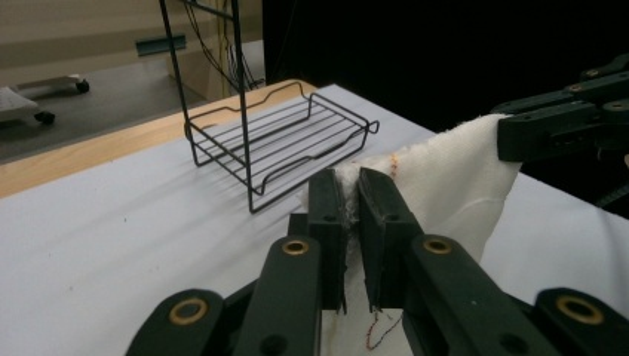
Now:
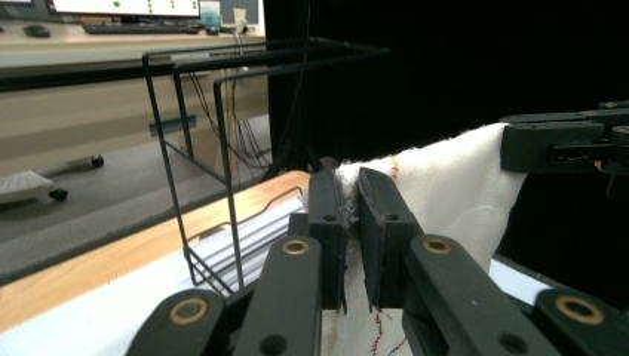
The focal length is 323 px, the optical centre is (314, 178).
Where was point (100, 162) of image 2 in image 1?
[85, 87]
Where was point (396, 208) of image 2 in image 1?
on the gripper
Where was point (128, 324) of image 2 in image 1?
[134, 193]
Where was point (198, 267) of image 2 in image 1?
[199, 152]
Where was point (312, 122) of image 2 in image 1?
[308, 48]
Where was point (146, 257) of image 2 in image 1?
[146, 145]
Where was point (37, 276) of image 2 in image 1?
[38, 157]
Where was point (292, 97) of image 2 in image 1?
[289, 18]
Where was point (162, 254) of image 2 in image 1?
[162, 143]
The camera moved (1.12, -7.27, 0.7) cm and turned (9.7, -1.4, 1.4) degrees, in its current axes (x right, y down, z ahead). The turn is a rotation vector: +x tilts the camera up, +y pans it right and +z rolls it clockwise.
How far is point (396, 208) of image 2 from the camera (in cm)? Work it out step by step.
In image 1: it moves with the camera, so can't triangulate
Depth ≈ 8.3 cm
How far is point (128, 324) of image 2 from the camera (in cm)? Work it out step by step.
In image 1: (134, 193)
Lens distortion: small
Corrected for the turn = (134, 193) rotated by (-9.7, 1.4, -1.4) degrees = (141, 253)
Shift in y = 253 − 324 = -71 px
Pixels from centre = 253 − 178 = 75 px
Depth = (focal length × move down − pixels from centre × move ahead) ÷ shift = (323 × (-7.27) − 75 × 0.7) ÷ (-71) = (-2348.21 − 52.5) ÷ (-71) = -2400.71 ÷ (-71) = 33.8 cm
